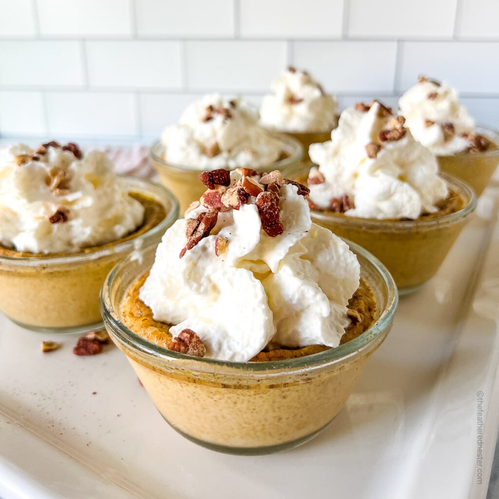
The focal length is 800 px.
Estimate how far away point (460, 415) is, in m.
0.257
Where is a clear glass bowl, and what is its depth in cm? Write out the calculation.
Position in the image: (248, 385)
Edges: (137, 373), (356, 377)
Size in pixels = √((356 - 137)² + (377 - 373)²) = 219 px
Real size ≈ 6.5 cm
Distance = focal length · real size / size in pixels = 800 · 6.5 / 219 = 23.7 cm
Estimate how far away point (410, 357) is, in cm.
29.6
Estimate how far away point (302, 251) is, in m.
0.254
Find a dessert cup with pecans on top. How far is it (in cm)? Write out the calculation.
Position in the image: (248, 317)
Edges: (148, 391), (352, 243)
Size in pixels = √((352 - 148)² + (391 - 243)²) = 252 px
Real size ≈ 7.7 cm
Distance = focal length · real size / size in pixels = 800 · 7.7 / 252 = 24.4 cm
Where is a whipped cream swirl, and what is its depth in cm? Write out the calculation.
Position in the image: (251, 270)
Edges: (156, 260), (357, 281)
Size in pixels = √((357 - 156)² + (281 - 260)²) = 202 px
Real size ≈ 6.3 cm
Distance = focal length · real size / size in pixels = 800 · 6.3 / 202 = 25.0 cm
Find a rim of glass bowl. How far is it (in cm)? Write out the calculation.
Position in the image: (264, 365)
Edges: (114, 333), (390, 323)
Size in pixels = √((390 - 114)² + (333 - 323)²) = 276 px
Real size ≈ 8.1 cm
Distance = focal length · real size / size in pixels = 800 · 8.1 / 276 = 23.5 cm
